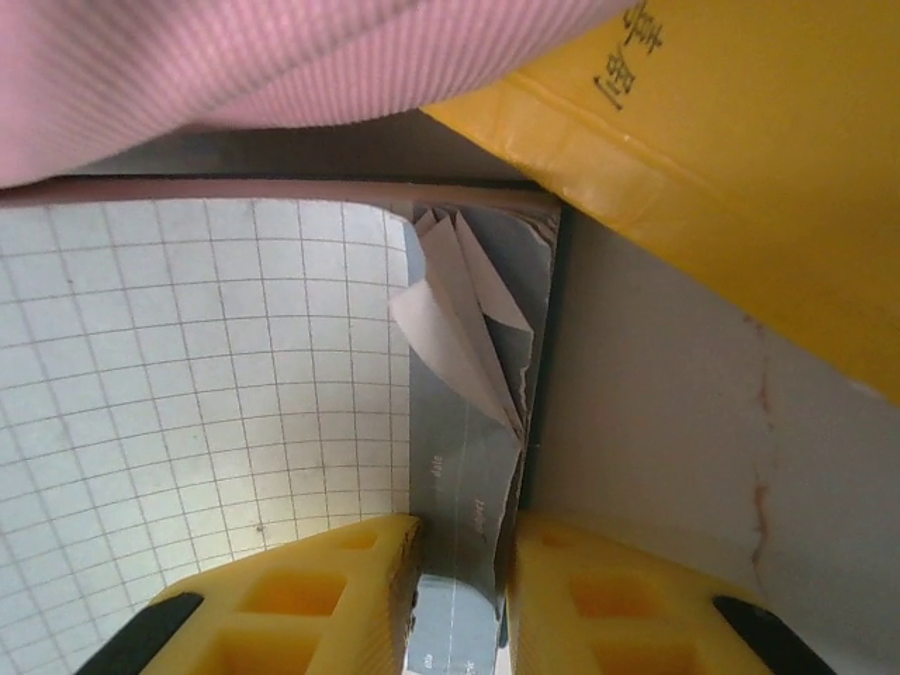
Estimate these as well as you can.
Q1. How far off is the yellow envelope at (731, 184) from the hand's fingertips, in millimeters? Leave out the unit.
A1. 69

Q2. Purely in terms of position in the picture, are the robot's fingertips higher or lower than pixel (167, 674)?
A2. higher

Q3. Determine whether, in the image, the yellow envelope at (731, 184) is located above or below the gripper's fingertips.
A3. above

